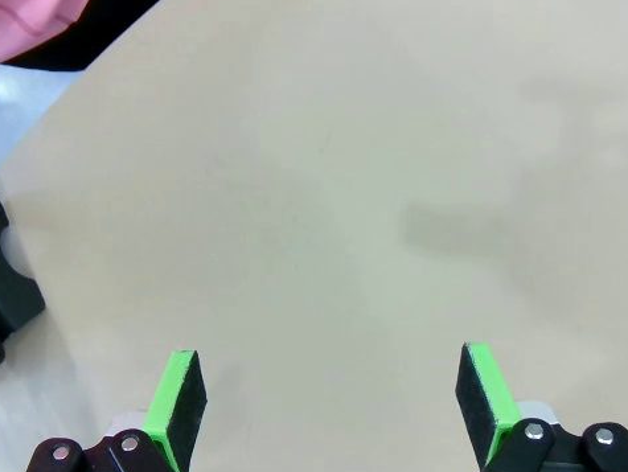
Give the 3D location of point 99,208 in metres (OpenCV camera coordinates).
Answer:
(-0.224, -0.028, 0.468)

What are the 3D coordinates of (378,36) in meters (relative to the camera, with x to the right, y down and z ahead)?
(0.052, -0.160, 0.360)

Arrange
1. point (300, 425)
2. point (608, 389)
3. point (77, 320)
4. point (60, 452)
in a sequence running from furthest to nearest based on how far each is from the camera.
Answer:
point (77, 320) > point (300, 425) > point (608, 389) > point (60, 452)

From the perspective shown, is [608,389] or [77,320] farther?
[77,320]

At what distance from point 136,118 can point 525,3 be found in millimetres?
369

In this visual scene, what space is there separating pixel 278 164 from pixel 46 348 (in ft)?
1.250

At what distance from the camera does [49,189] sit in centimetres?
49.4

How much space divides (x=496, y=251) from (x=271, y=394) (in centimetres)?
23.3

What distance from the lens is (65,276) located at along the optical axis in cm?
49.6

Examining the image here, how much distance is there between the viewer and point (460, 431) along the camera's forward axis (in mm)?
367

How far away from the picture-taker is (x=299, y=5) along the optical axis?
0.380 metres

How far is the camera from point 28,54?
23.29 inches

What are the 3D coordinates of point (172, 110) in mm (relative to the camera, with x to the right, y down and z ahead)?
(-134, -118, 429)

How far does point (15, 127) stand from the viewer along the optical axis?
1707 millimetres

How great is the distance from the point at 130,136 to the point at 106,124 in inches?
1.48

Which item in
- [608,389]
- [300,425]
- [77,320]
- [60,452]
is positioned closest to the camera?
[60,452]

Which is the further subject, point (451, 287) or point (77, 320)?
point (77, 320)

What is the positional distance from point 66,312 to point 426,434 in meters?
0.408

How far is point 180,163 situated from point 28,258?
10.28 inches

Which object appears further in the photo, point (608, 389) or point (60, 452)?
point (608, 389)

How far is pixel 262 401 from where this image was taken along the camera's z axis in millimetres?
424

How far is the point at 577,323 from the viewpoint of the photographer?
330 mm

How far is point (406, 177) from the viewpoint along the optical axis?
36.5cm
